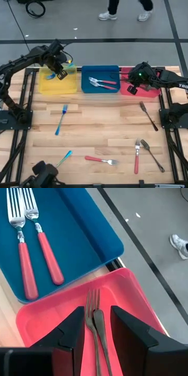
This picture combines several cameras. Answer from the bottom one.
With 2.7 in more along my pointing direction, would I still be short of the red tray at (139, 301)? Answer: yes
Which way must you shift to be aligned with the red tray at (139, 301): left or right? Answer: Relative to my fingers, the red tray at (139, 301) is on my right.
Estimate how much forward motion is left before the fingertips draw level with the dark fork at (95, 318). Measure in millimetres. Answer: The axial distance from the jaws to the dark fork at (95, 318) is 152 mm.
